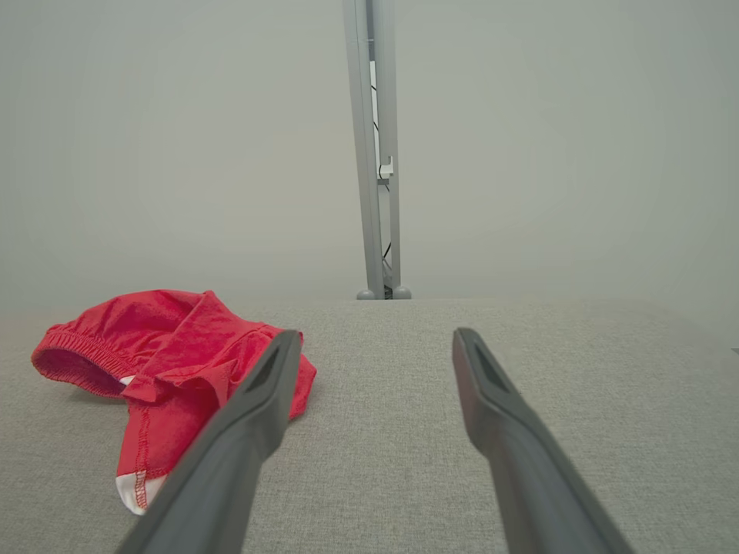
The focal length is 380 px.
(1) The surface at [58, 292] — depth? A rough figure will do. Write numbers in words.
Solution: Eighty-four centimetres.
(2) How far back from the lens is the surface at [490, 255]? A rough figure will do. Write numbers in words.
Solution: Seventy-seven centimetres.
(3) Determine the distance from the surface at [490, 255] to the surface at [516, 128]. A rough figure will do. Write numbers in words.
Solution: Twenty-three centimetres.
